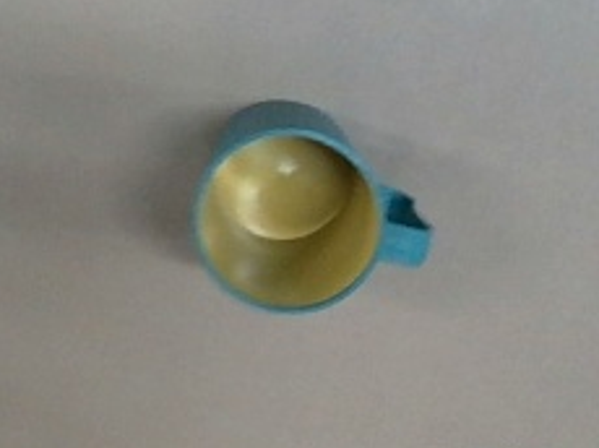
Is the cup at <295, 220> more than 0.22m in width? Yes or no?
No.
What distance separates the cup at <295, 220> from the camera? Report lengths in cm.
Around 51.7cm.
